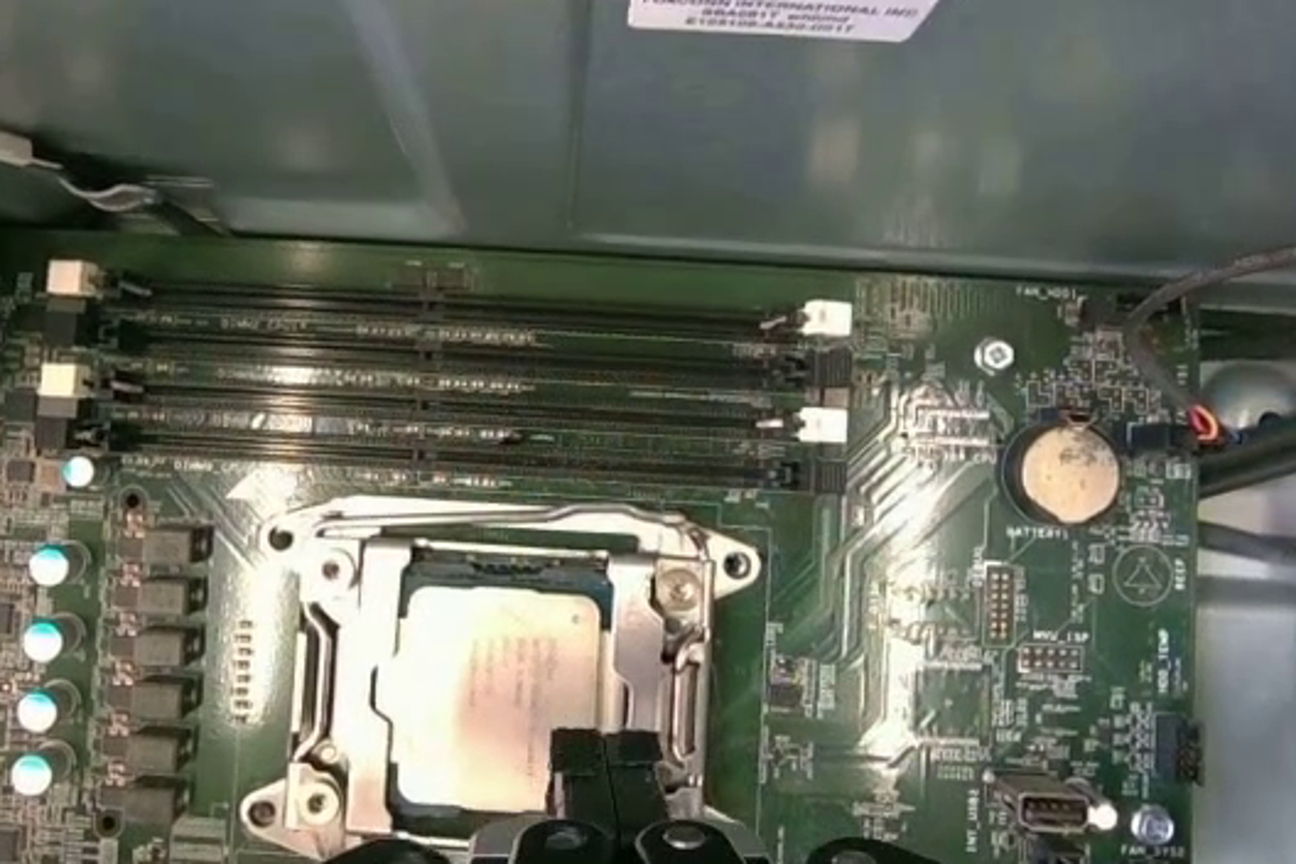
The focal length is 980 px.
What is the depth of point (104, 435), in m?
0.194
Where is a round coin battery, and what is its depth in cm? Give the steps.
Pixel: (1061, 465)
Endpoints: (1000, 471), (1120, 471)
Apparent size = 1120 − 1000 = 120 px
Actual size ≈ 2.3 cm
Distance from the camera = focal length × actual size ÷ apparent size = 980 × 2.3 ÷ 120 = 18.8 cm
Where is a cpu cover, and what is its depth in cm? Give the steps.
Pixel: (497, 528)
Endpoints: (290, 675), (707, 691)
Apparent size = √((707 − 290)² + (691 − 675)²) = 417 px
Actual size ≈ 8.3 cm
Distance from the camera = focal length × actual size ÷ apparent size = 980 × 8.3 ÷ 417 = 19.5 cm
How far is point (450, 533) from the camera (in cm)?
19.9
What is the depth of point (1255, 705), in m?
0.212
